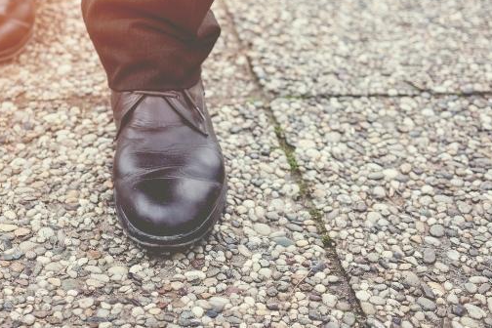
[request] What's the distance from my viewpoint to the stone paving slab at (385,34)?
[reply] The depth is 58.4 inches.
[request] Determine whether the black leather shoe at (167,167) is positioned at a distance of less than 20 inches from the camera.
[reply] no
[request] Report the depth value at pixel (284,198).
[reply] Around 45.9 inches.
[request] Of the two, pixel (221,97) and pixel (479,252), which one is farther back?
[reply] Pixel (221,97) is the farther one.
[request] I want to know how far pixel (59,177) is from the camera.
[reply] The depth is 46.8 inches.
